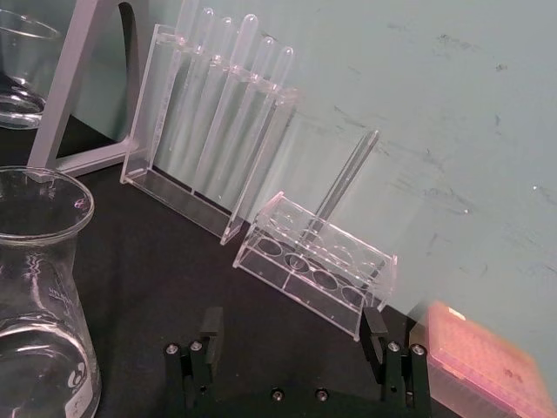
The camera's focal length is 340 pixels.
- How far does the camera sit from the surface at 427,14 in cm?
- roughly 31.6 cm
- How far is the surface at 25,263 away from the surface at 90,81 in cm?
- roughly 43.8 cm
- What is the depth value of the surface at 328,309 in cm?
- roughly 37.3 cm
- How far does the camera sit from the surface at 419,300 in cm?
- roughly 41.5 cm
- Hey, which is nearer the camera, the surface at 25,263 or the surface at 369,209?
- the surface at 25,263
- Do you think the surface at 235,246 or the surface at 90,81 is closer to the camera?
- the surface at 235,246
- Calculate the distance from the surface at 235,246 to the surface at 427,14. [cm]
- roughly 30.6 cm
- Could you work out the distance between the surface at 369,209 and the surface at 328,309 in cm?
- roughly 12.4 cm
